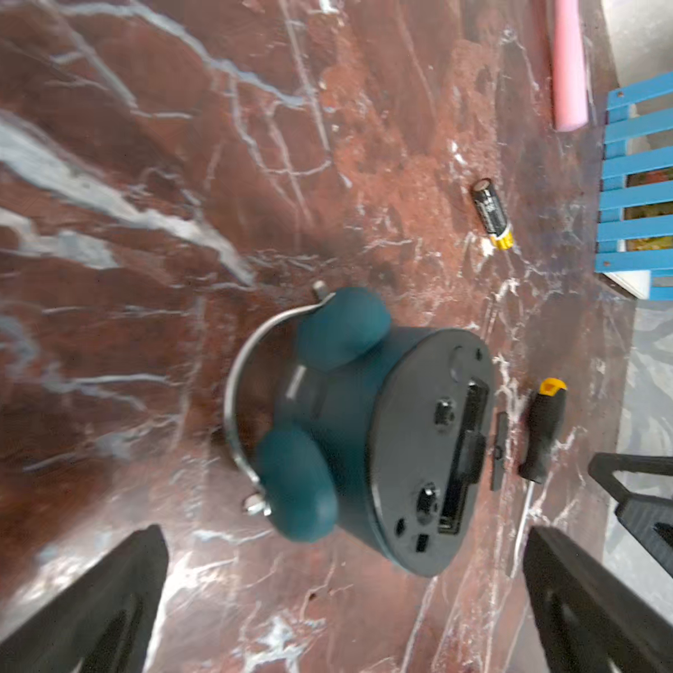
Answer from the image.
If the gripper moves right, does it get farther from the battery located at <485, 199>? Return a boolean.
false

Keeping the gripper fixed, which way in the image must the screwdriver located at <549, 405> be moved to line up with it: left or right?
left

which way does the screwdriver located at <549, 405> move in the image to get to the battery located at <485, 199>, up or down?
up

